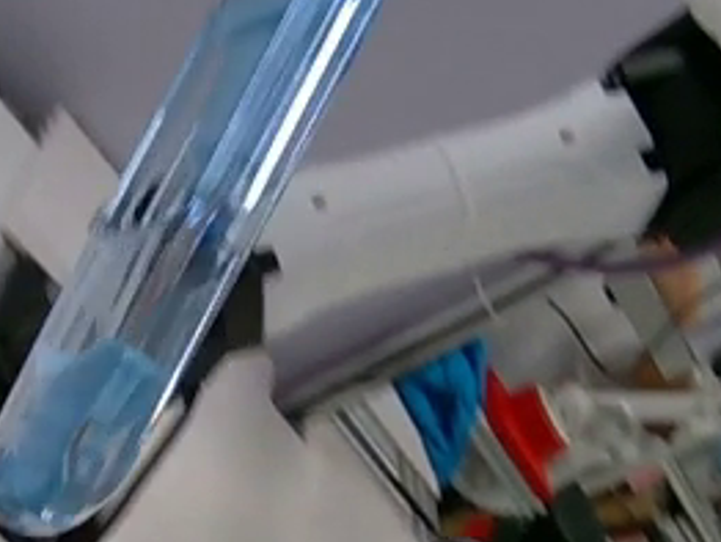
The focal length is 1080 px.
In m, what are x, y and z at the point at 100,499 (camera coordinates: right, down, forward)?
(-0.028, 0.024, 0.110)

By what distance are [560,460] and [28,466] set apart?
1538mm

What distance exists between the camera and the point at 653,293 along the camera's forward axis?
0.932m

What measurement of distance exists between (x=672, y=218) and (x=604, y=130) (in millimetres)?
52

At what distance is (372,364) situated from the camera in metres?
0.873

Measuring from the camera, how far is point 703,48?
0.543m

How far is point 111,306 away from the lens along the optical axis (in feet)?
0.373

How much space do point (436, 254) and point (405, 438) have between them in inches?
26.59

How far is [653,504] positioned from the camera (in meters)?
4.567

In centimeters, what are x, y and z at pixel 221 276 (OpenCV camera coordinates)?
(-1.6, 0.1, 12.1)

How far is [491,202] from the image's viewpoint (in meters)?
0.511

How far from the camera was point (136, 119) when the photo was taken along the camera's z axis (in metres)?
0.788

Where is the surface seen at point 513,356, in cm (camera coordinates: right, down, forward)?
(20.7, 12.2, 154.3)

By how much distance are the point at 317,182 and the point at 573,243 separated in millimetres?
128

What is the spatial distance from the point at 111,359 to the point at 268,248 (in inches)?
14.79

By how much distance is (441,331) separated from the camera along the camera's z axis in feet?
2.832

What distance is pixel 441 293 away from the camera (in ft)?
2.816
